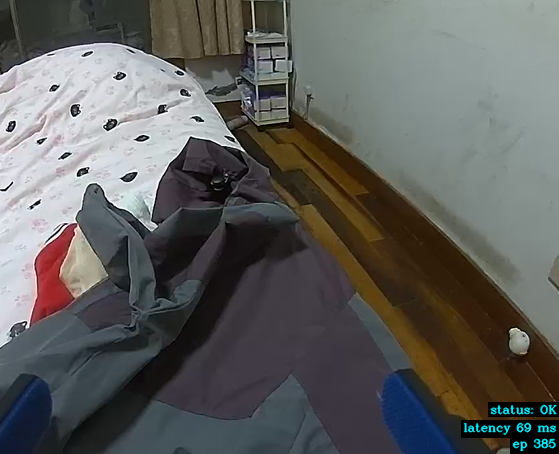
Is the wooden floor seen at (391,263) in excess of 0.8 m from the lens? yep
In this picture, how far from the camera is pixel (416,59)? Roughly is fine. 1.20 m
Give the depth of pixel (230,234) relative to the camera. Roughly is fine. 0.38 m
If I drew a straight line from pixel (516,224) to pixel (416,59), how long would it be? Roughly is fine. 0.61 m
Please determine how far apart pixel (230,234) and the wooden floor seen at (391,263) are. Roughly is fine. 1.00 m
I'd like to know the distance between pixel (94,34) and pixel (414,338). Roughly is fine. 2.17 m
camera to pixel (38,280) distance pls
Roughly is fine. 0.41 m
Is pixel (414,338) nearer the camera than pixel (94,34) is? yep
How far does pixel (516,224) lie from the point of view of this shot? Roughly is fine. 0.96 m
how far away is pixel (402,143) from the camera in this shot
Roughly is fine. 1.40 m
